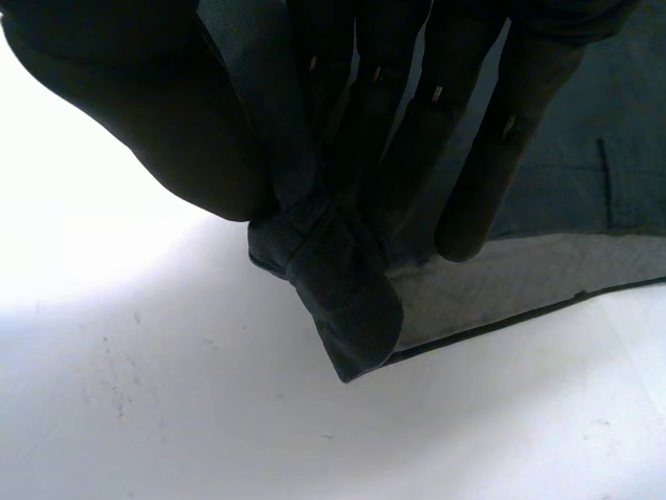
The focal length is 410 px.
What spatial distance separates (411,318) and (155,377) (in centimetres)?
12.2

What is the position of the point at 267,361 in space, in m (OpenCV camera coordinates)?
(-0.029, 0.050, 0.186)

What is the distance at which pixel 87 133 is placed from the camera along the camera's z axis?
0.674 ft

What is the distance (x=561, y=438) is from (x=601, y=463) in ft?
0.078

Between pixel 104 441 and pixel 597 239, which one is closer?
pixel 104 441

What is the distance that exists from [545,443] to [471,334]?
0.064 meters

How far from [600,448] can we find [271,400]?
0.173 metres

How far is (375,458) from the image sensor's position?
7.22 inches

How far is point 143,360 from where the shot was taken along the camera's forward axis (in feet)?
0.576

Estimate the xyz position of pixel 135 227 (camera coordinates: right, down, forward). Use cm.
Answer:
(-9.3, -1.0, 19.3)

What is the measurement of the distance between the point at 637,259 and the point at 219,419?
0.789ft

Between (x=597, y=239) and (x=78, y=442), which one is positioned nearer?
(x=78, y=442)

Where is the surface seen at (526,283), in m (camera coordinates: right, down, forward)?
(0.107, 0.019, 0.228)

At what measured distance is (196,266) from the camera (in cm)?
19.2

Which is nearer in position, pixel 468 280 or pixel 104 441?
pixel 104 441

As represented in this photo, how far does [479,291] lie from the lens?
0.222 meters

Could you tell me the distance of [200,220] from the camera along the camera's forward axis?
20.0 cm

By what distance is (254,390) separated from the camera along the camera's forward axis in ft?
0.594

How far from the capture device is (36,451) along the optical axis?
16.0 cm

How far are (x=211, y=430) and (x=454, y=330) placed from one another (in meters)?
0.126

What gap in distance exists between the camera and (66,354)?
0.171 metres
